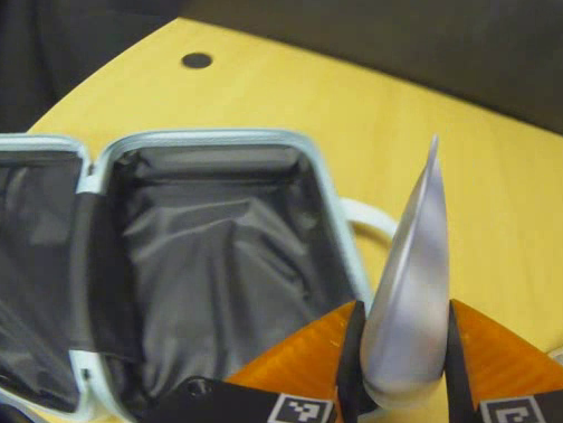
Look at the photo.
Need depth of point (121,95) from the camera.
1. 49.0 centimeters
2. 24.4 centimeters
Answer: 1. 49.0 centimeters
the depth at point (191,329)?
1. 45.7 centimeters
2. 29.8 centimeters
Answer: 2. 29.8 centimeters
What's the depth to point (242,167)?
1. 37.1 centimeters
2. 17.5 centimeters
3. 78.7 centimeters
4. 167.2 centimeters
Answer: 1. 37.1 centimeters
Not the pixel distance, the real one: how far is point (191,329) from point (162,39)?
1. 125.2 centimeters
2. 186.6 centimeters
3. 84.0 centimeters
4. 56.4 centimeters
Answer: 4. 56.4 centimeters
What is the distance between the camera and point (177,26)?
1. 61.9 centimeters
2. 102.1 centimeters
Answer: 1. 61.9 centimeters
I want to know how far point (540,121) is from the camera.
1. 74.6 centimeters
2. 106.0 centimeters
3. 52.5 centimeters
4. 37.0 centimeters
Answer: 3. 52.5 centimeters
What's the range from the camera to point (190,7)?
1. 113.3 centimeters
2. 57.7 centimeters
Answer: 2. 57.7 centimeters
